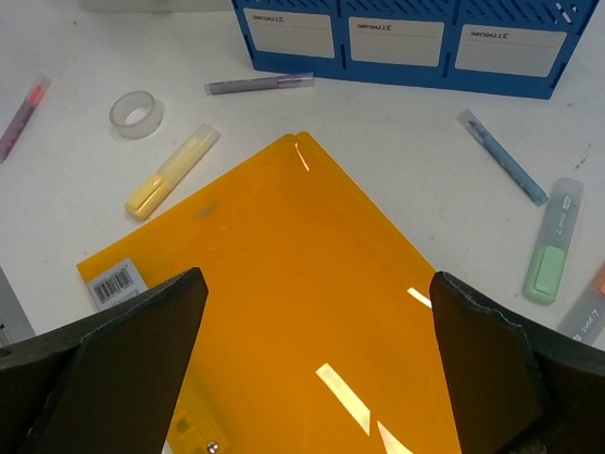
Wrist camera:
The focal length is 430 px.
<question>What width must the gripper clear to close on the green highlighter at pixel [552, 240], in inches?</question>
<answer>1.0 inches</answer>
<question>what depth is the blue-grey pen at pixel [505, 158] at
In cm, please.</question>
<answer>39.3 centimetres</answer>
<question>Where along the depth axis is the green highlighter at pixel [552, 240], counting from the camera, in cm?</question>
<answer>34.8 centimetres</answer>
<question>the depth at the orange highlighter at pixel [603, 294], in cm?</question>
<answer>32.5 centimetres</answer>
